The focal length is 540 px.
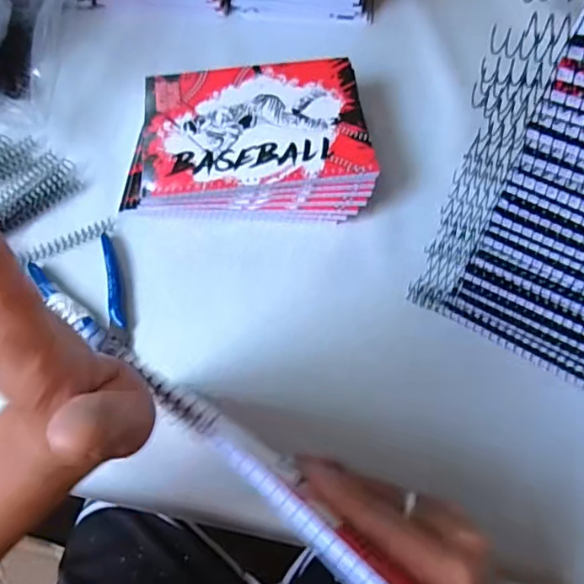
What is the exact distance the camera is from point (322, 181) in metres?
0.444

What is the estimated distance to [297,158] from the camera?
1.476 ft

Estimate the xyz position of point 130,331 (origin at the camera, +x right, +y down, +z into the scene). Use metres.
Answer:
(-0.131, 0.031, 0.432)

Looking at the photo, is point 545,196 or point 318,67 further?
point 318,67

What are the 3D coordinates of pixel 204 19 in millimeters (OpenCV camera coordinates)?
(-104, -323, 605)

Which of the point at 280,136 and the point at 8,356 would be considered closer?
the point at 8,356

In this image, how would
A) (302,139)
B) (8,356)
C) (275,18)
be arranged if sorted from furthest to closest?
(275,18)
(302,139)
(8,356)

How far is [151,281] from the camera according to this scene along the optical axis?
1.481 feet

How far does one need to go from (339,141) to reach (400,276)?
128 mm

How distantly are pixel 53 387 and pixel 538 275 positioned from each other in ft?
1.001

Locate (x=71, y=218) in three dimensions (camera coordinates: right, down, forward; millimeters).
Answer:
(-202, -67, 478)

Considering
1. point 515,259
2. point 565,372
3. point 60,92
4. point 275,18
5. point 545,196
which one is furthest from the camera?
point 275,18

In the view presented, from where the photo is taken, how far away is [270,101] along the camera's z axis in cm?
48.1

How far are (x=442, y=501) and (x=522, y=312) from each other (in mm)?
169

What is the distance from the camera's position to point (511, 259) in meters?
0.361

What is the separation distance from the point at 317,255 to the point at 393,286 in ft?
0.225

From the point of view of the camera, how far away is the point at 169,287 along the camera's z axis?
0.451 metres

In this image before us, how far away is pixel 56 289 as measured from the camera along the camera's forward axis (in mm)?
438

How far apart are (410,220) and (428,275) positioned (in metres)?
0.078

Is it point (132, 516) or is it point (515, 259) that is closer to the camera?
point (515, 259)

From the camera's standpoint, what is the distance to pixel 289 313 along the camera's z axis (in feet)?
1.439

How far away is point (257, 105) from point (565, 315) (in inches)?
11.99

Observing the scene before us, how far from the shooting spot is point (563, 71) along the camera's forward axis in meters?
0.230
